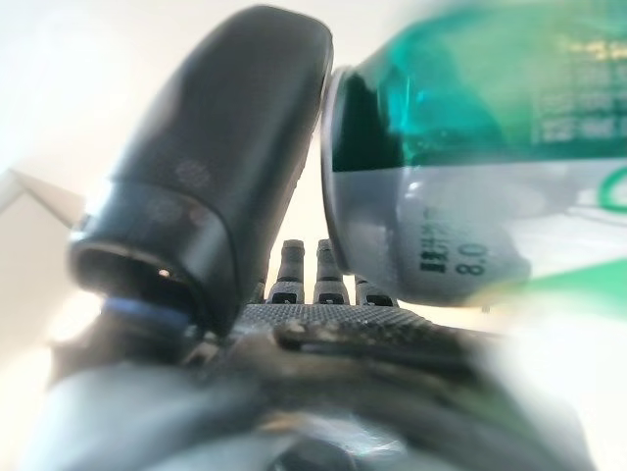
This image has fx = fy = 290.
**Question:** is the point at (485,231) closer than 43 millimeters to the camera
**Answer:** no

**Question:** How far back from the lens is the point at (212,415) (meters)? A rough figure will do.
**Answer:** 0.05 meters

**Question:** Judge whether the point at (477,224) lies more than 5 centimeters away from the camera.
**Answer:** yes

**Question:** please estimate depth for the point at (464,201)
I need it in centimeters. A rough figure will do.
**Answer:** 7 centimeters

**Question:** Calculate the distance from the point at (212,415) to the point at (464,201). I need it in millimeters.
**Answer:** 66 millimeters

